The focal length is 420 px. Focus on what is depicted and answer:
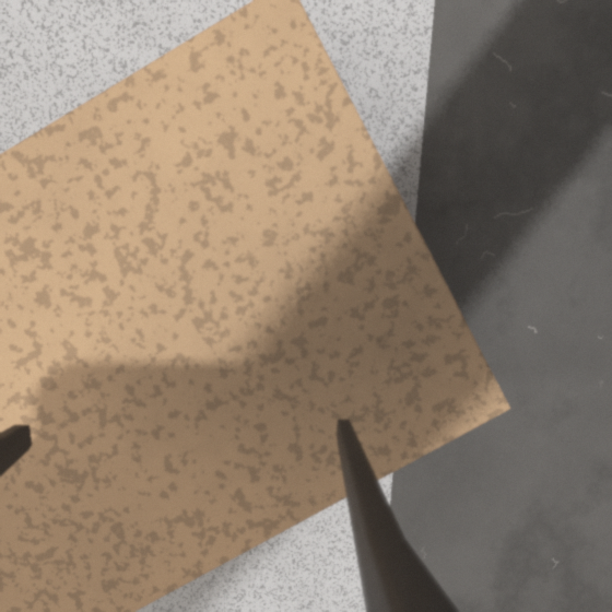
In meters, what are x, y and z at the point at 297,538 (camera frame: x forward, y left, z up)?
(0.220, 0.004, -0.122)

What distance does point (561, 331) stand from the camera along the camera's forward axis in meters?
0.21

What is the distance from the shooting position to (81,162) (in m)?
0.13

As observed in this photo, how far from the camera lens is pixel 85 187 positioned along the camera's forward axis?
131 mm

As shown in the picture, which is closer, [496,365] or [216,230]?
[216,230]

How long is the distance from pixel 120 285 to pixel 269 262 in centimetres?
4.9

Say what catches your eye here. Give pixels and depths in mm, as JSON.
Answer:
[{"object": "box", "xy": [210, 319], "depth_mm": 138}]

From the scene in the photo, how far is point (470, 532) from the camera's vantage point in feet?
0.73

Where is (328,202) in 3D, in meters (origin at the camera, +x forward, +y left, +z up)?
(0.134, -0.007, 0.033)

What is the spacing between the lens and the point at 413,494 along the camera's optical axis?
0.22 meters

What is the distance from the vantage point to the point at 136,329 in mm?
138

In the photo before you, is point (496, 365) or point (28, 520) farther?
point (496, 365)

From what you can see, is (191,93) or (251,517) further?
(251,517)

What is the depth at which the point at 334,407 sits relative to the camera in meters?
0.14

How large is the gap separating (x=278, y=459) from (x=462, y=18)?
203mm

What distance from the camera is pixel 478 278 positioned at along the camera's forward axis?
20.4 cm

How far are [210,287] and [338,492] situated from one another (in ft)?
0.28

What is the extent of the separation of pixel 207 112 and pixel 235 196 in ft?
0.09
